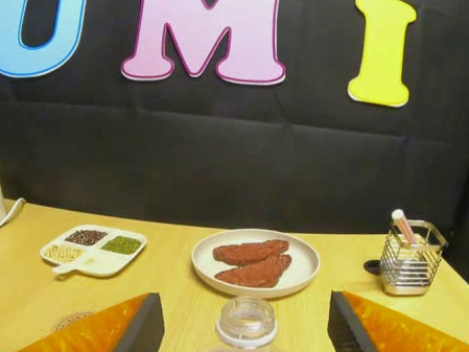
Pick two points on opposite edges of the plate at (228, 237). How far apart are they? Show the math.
True size ~ 20.0 cm
Edge pixels: (191, 256), (318, 269)
Apparent size = sqrt((318 - 191)**2 + (269 - 256)**2) = 128 px
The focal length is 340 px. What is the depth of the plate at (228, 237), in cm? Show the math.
Distance = focal length * true size / apparent size = 340 * 20.0 / 128 = 53.1 cm
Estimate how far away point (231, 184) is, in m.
0.729
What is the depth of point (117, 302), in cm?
37.9
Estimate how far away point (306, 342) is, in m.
0.339
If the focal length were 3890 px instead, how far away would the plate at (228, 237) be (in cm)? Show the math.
Distance = focal length * true size / apparent size = 3890 * 20.0 / 128 = 607.8 cm
